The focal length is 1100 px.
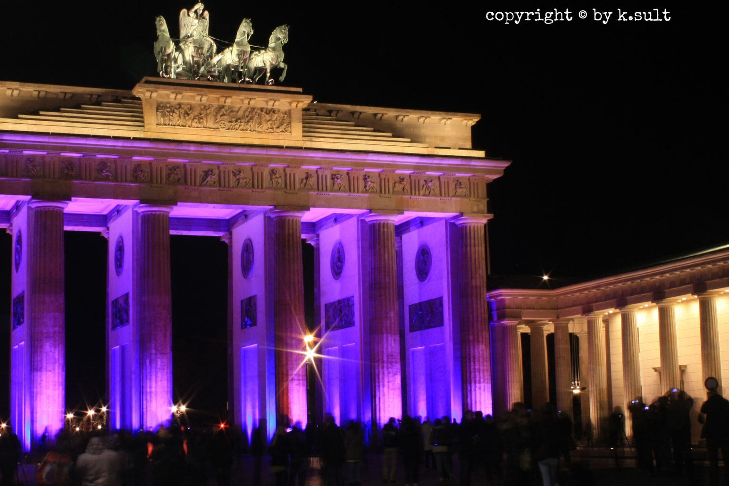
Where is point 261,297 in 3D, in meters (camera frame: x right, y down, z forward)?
(-4.76, 2.51, 50.62)

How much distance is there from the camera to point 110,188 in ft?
155

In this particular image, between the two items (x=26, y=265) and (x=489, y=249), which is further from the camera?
(x=489, y=249)

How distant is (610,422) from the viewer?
3360cm

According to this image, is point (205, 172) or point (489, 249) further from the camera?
point (489, 249)

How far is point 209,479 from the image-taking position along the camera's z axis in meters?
32.8

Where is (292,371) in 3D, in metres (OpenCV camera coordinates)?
(-3.19, 5.72, 48.93)

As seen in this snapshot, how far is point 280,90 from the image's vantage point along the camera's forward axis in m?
50.1

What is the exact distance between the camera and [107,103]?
4813cm

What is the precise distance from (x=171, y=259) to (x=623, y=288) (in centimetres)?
3407

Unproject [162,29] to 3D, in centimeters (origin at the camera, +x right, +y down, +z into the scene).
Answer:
(-918, -967, 4968)

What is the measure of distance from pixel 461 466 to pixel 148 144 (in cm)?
2749

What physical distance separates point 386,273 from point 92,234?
30056 millimetres

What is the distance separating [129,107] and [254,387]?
1396 cm

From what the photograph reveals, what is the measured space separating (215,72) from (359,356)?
14867 millimetres

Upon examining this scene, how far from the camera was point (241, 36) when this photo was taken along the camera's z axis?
5031 cm

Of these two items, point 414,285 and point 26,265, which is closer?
point 26,265

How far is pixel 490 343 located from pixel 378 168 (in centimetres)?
1089

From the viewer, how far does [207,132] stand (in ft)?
161

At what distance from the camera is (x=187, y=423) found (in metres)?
49.1

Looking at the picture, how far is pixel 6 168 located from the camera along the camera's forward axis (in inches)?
1791
